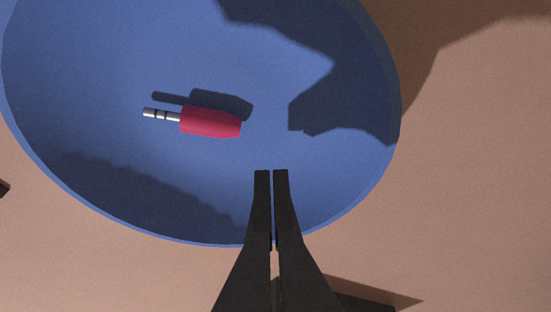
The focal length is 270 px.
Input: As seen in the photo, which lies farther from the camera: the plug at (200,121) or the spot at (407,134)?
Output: The spot at (407,134).
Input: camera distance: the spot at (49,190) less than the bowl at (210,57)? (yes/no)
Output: No.
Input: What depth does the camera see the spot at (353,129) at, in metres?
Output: 0.099 m.
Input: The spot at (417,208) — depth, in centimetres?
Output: 15.7 cm.
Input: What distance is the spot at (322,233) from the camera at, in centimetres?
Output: 17.5 cm.
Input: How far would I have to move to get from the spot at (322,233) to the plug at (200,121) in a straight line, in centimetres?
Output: 11.3 cm.
